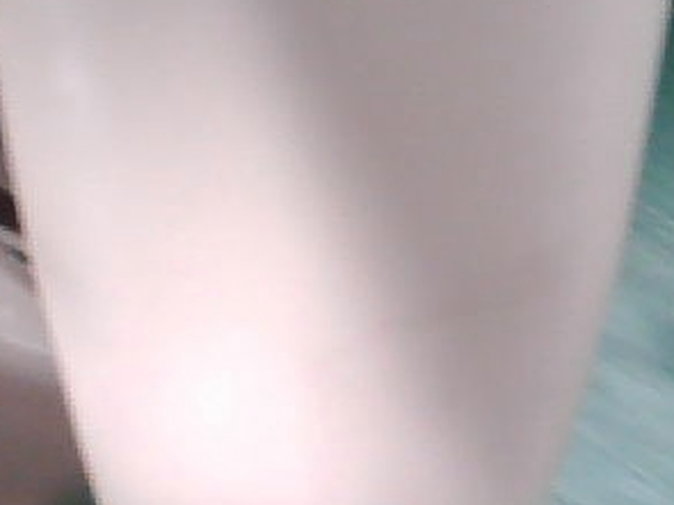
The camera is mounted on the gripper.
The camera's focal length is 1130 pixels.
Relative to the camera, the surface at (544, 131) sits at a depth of 0.077 m.
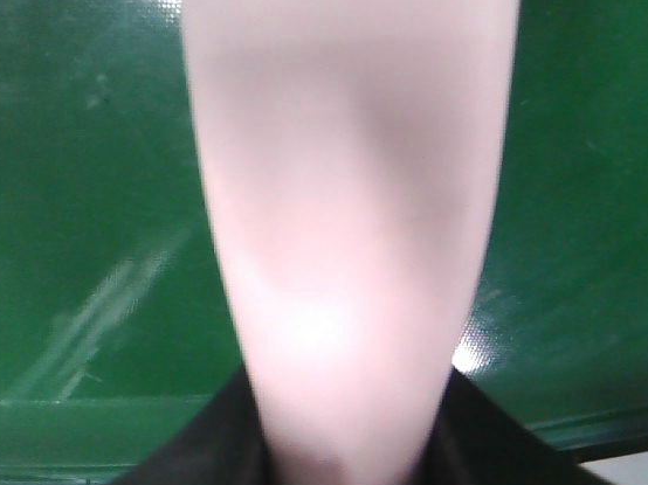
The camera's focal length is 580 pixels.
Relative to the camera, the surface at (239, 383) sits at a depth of 0.102 m.
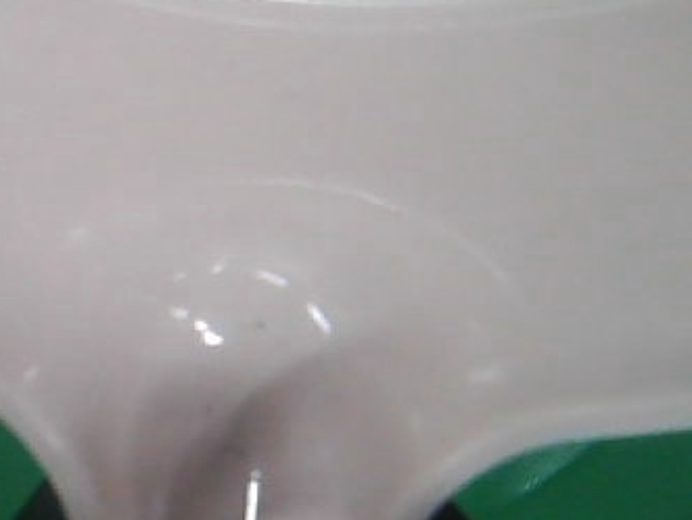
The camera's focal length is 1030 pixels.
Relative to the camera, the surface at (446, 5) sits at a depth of 0.119 m.
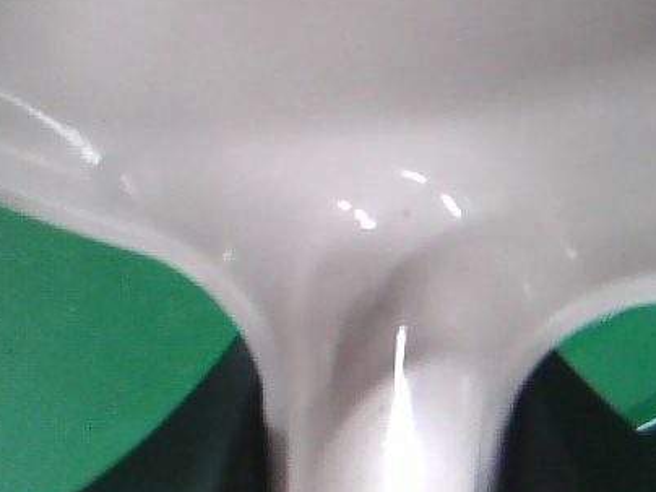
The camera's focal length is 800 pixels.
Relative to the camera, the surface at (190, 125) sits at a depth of 0.122 m.
